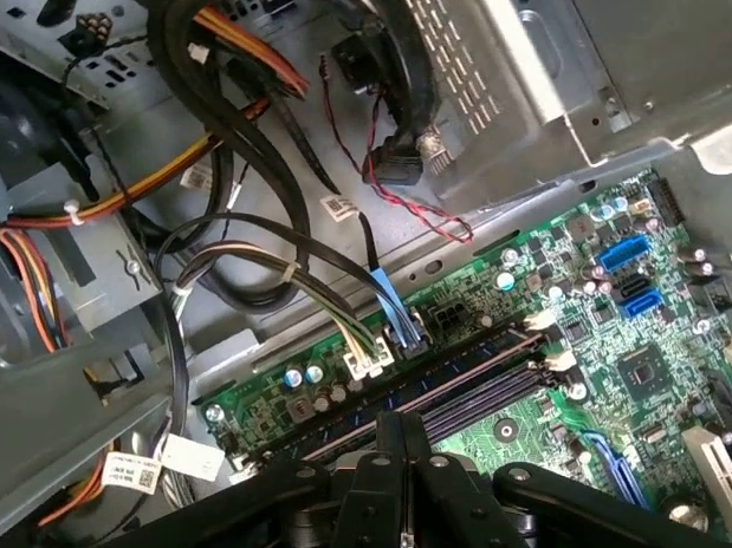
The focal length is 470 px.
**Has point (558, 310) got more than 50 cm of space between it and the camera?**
no

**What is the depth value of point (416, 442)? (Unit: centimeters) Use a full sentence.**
From where the picture was taken, point (416, 442) is about 12.8 cm away.

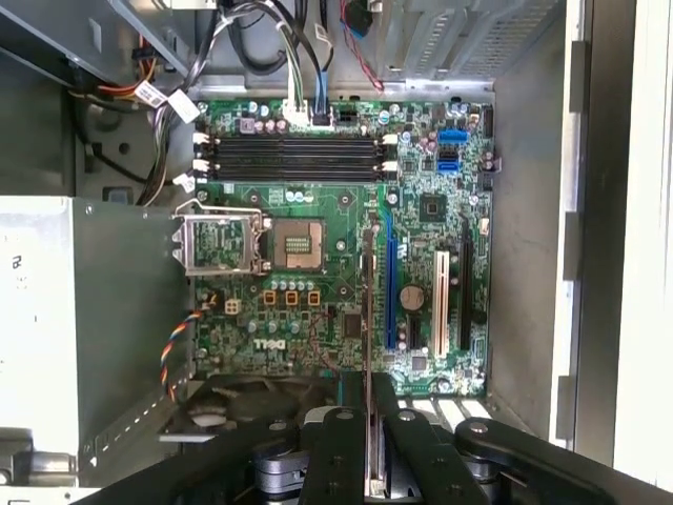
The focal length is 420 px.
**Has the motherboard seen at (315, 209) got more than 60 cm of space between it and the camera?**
no

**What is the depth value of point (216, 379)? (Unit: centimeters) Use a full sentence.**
From where the picture was taken, point (216, 379) is about 29.3 cm away.

